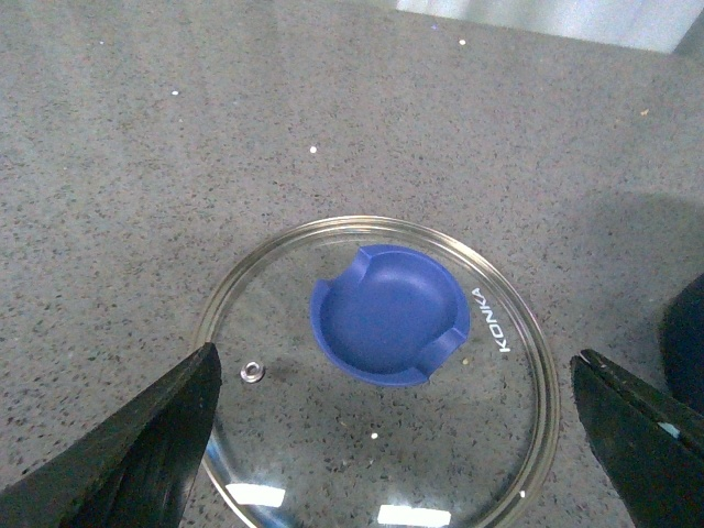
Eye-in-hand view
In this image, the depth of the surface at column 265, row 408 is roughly 19 centimeters.
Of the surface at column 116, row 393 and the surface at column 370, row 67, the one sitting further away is the surface at column 370, row 67.
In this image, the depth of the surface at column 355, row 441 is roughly 18 centimeters.
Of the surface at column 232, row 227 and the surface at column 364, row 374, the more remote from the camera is the surface at column 232, row 227.
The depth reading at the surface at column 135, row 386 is 19 centimeters.
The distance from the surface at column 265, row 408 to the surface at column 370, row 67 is 31 centimeters.
